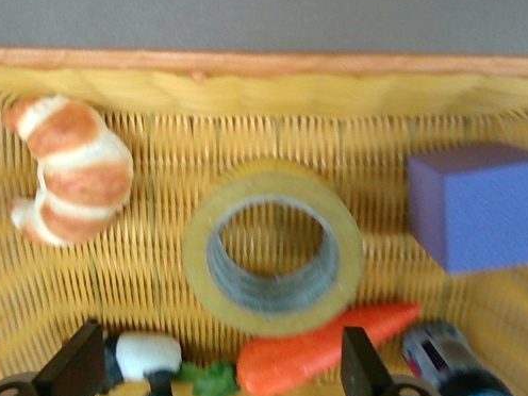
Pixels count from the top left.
Judging by the picture, is the gripper right of the tape @ x=274, y=250 or left of it?
a. right b. left
Answer:
b
With the yellow tray @ x=225, y=65 as the reference, is the tape @ x=274, y=250 down or up on screen?
a. down b. up
Answer:
a
